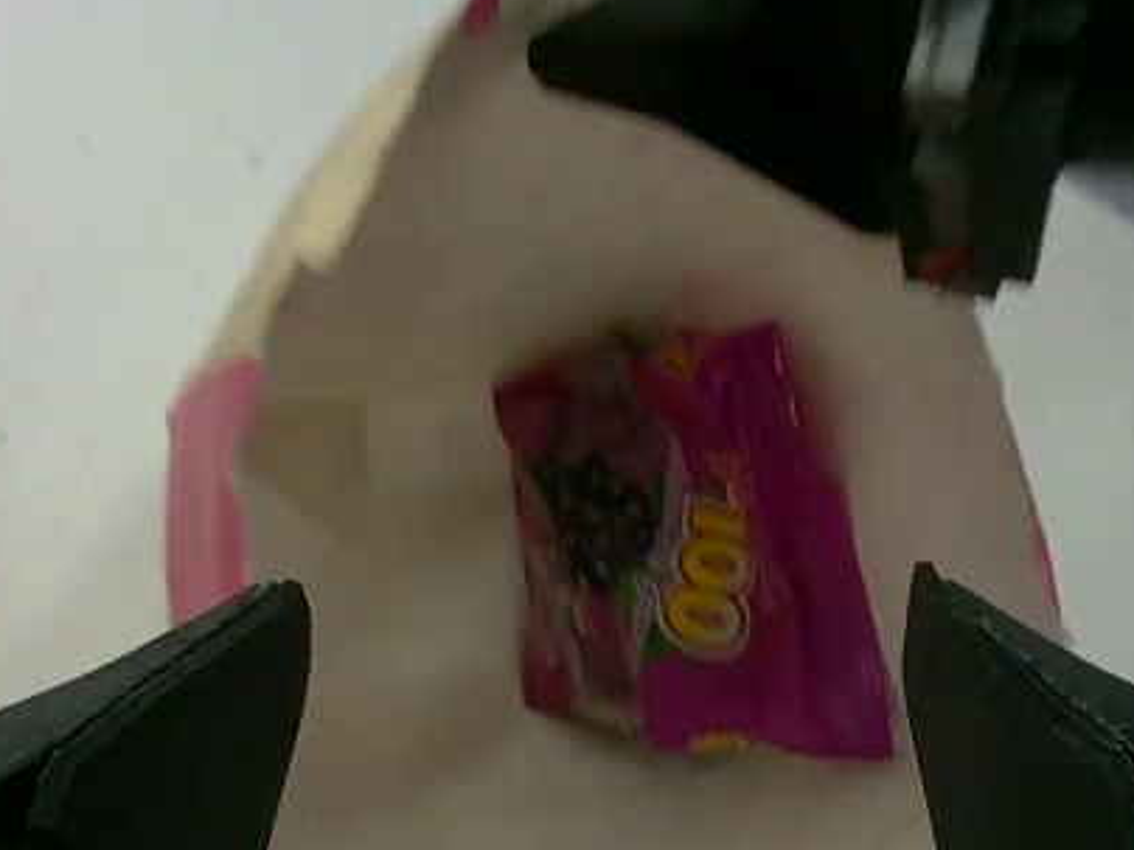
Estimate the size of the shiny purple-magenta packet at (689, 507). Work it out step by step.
Physical span ≈ 13.2 cm
Edges: (672, 335), (713, 746)
Span in the image = √((713 − 672)² + (746 − 335)²) = 413 px
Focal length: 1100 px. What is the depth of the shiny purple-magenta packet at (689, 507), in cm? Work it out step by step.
Distance = focal length × physical span ÷ span in the image = 1100 × 13.2 ÷ 413 = 35.2 cm
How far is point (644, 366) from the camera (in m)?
0.367
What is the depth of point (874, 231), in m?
0.190
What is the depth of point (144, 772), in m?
0.102
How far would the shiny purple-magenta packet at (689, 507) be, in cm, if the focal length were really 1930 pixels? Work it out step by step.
Distance = focal length × physical span ÷ span in the image = 1930 × 13.2 ÷ 413 = 61.7 cm
